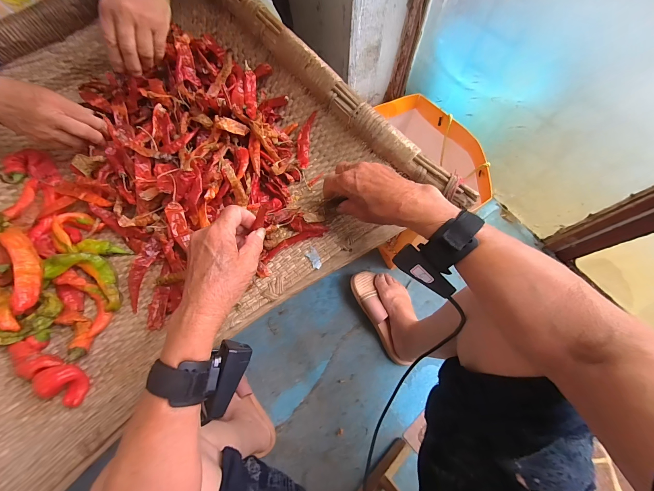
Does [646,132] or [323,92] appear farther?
[646,132]

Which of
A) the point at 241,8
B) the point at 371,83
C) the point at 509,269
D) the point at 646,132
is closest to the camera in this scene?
the point at 509,269

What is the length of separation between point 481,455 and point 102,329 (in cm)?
47.6

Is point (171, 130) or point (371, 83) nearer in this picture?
point (171, 130)

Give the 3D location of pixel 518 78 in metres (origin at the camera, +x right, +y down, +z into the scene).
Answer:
(0.414, -0.361, 0.614)

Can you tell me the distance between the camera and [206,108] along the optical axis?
1.365 ft

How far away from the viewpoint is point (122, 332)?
366mm

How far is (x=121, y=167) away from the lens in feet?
1.328

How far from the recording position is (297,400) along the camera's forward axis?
2.267ft

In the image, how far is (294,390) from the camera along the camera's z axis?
69.7cm

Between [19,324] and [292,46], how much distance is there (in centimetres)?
50.1

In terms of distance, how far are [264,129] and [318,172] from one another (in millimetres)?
102

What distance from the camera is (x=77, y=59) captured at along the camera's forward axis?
1.591 ft

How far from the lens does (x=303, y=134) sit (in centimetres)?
44.3

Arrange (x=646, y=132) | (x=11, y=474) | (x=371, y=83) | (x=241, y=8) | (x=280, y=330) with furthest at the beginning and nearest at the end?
(x=371, y=83), (x=280, y=330), (x=646, y=132), (x=241, y=8), (x=11, y=474)

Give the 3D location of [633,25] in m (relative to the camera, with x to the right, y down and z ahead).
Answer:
(0.484, -0.347, 0.449)

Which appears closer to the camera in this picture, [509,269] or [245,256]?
[509,269]

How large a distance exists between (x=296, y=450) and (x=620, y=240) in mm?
906

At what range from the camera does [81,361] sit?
347 millimetres

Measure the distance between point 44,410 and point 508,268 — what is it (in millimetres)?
510

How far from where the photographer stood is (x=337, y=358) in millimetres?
716

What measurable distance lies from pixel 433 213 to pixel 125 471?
1.102 feet

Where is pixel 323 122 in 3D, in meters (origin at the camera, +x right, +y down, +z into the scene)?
(-0.005, -0.190, 0.439)
